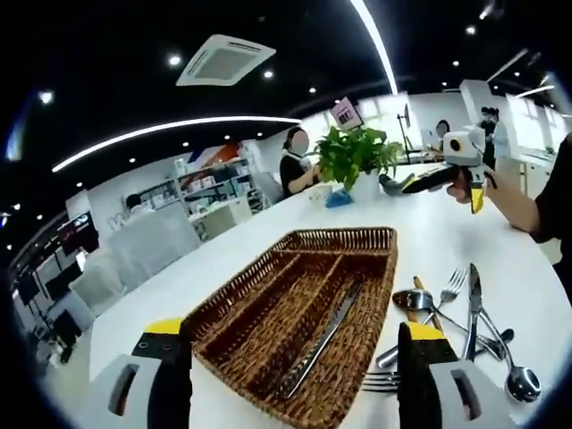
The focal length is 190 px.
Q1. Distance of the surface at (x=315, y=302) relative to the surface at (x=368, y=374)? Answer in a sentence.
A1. I'd say 4.5 inches.

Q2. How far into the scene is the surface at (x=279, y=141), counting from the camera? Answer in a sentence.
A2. The camera is 211.2 inches from the surface at (x=279, y=141).

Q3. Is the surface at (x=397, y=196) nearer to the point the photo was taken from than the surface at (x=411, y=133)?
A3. Yep

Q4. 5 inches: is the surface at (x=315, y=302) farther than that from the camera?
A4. Yep

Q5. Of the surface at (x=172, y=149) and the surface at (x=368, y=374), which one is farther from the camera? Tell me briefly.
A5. Farther: the surface at (x=172, y=149)

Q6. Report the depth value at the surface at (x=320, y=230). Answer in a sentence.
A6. That's 16.6 inches.

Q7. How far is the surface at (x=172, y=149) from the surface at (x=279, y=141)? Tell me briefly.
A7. About 125.6 inches.

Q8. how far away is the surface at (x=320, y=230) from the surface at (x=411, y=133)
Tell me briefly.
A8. 185.8 inches or so.

